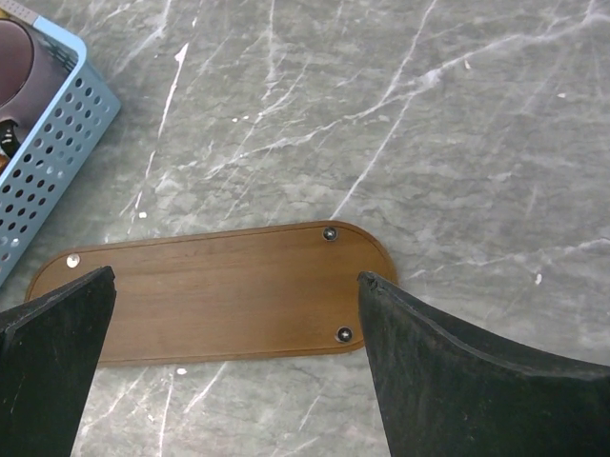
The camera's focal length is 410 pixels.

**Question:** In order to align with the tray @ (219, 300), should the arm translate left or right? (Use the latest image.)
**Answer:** Left.

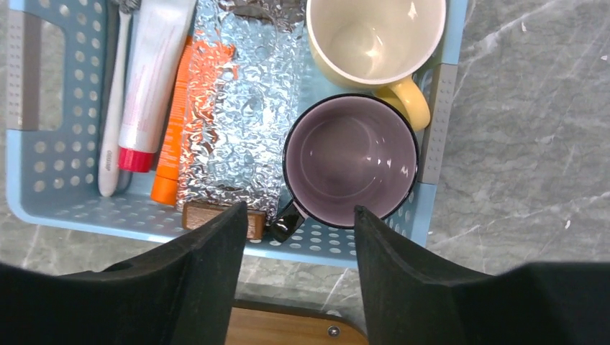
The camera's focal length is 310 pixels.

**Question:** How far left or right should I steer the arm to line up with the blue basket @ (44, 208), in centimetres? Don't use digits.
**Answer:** Nineteen centimetres to the left.

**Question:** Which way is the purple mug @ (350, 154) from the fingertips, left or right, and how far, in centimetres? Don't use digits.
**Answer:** Four centimetres to the right.

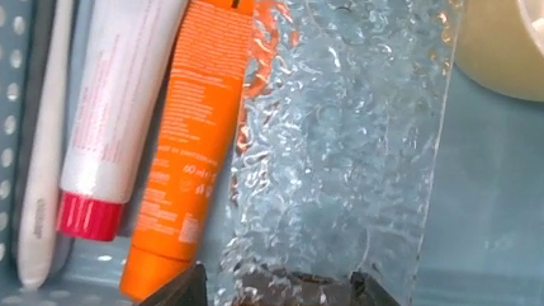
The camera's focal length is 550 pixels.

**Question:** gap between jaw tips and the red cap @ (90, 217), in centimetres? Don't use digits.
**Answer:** Thirteen centimetres.

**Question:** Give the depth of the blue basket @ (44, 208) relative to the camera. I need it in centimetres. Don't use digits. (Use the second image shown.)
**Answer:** Twenty-three centimetres.

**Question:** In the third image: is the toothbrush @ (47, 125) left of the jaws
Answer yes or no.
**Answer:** Yes.

